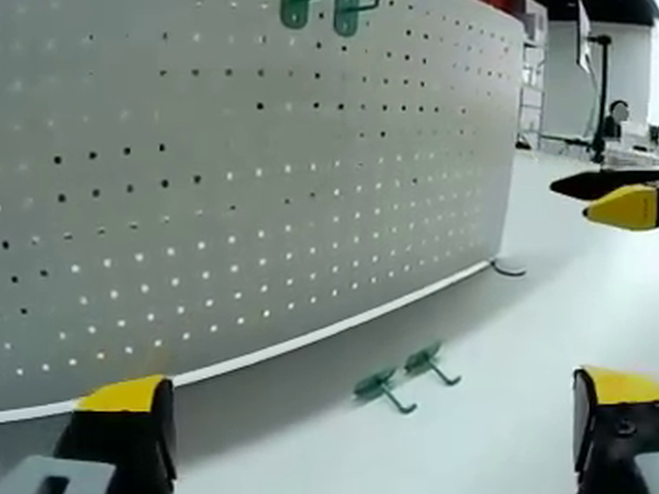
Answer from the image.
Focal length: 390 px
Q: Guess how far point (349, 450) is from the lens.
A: 26.6 cm from the camera.
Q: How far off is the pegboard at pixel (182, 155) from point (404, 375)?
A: My estimate is 26.9 cm.
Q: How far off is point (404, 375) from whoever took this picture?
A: Maybe 34.7 cm.
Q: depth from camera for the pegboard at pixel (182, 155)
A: It's roughly 26.0 cm from the lens.
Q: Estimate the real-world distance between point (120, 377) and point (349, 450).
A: It comes to 19.6 cm.
